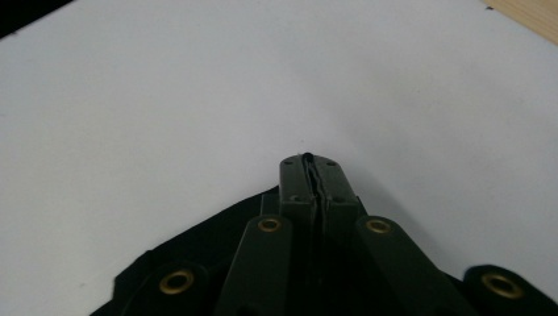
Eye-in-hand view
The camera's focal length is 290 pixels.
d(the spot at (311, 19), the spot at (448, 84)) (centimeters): 8.6
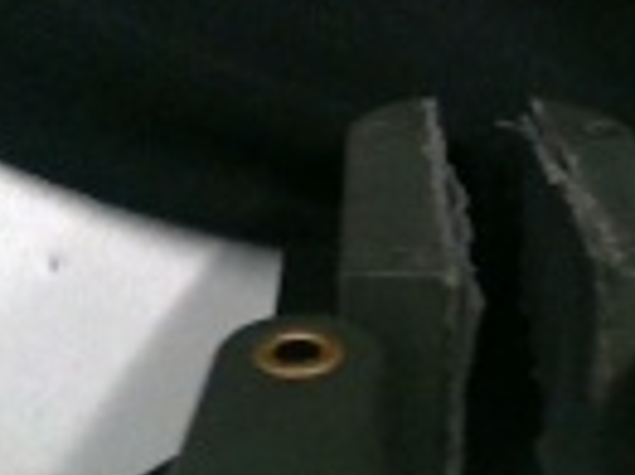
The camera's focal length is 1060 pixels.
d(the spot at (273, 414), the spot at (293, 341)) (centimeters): 0.8
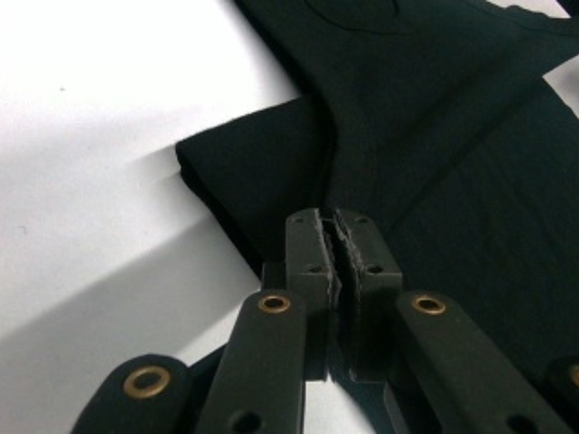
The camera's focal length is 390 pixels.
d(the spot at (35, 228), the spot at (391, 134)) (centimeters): 16.5
